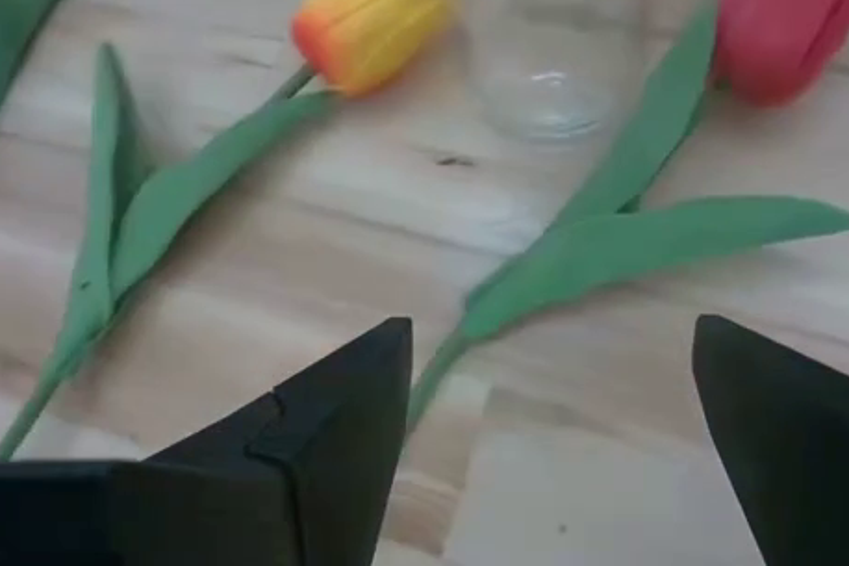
How should the gripper move laterally to line up with the yellow-orange tulip at pixel column 369, row 13: to the right or to the left?
left
Using the wrist camera's axes, express the position of the yellow-orange tulip at pixel column 369, row 13 relative to the red tulip at pixel column 790, row 21 as left/right, up/down and forward/back distances. (in mm) No need to be exact.
left 105, then up 9, then forward 19
